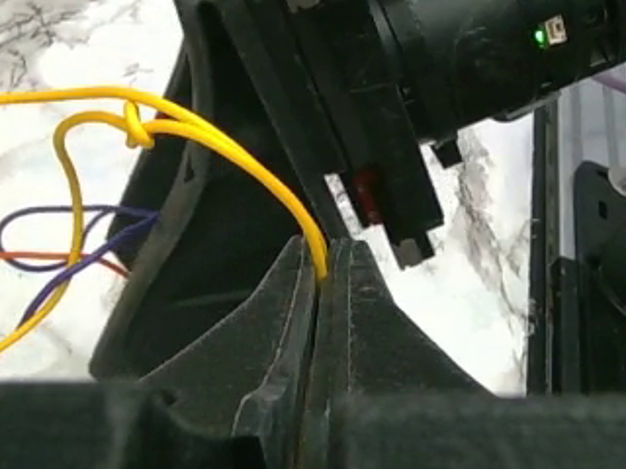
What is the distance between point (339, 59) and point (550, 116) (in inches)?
16.91

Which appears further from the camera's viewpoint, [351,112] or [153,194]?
[153,194]

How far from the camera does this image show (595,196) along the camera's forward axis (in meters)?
0.49

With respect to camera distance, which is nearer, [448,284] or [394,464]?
[394,464]

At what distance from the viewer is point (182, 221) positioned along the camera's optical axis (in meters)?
0.18

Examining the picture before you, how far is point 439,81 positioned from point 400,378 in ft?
0.34

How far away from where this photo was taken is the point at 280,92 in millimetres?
148

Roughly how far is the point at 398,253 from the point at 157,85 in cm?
28.8

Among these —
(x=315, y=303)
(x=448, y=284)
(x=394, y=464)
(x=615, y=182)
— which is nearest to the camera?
(x=394, y=464)

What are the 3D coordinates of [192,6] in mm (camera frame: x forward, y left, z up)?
(138, 22, 42)

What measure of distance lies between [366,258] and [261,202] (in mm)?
50

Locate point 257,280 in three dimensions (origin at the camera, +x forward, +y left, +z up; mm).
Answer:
(192, 13, -11)

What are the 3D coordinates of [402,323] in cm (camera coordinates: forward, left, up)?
(10.0, -1.2, -1.1)

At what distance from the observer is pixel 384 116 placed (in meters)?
0.16

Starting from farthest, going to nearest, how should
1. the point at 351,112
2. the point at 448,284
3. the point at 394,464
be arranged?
1. the point at 448,284
2. the point at 351,112
3. the point at 394,464

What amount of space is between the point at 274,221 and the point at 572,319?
0.30 metres

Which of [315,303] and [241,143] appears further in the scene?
[241,143]

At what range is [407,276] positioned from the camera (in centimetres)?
41.3

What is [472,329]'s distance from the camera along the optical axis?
0.41 metres

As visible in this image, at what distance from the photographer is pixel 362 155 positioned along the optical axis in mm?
166

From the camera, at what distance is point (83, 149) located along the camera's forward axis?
40.0cm

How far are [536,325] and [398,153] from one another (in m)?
0.28

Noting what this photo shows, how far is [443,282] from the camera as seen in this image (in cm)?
41.8
